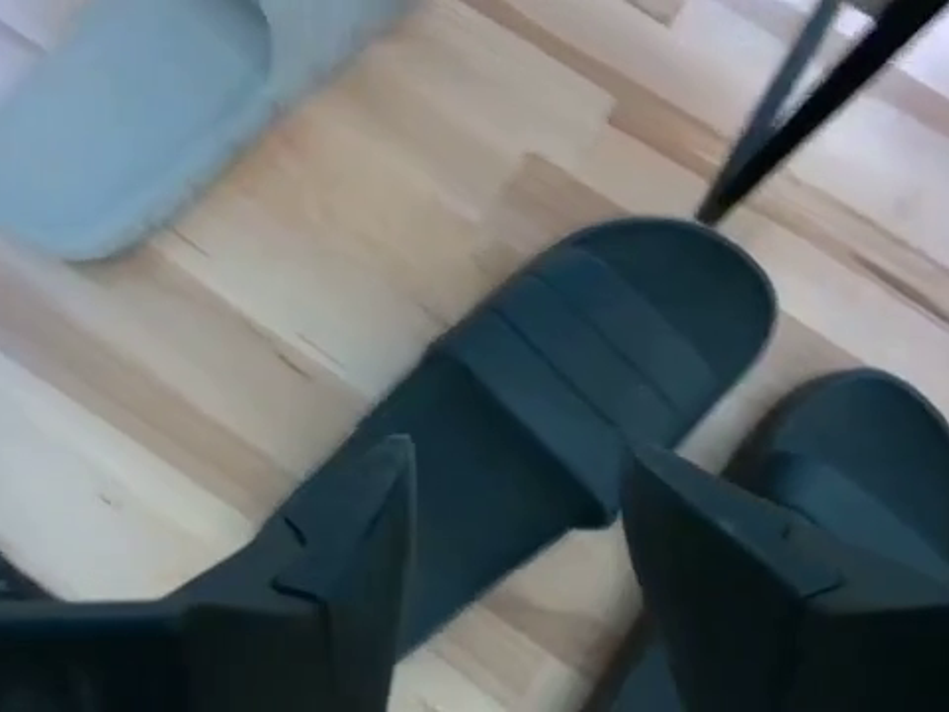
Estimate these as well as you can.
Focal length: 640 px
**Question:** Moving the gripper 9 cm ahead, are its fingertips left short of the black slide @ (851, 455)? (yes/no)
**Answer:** Yes.

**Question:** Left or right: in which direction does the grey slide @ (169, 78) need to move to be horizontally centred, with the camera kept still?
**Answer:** Right.

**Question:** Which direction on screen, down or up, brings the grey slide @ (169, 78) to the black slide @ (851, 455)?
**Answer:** Down.

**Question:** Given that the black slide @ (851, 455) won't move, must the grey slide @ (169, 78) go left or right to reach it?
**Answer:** Right.

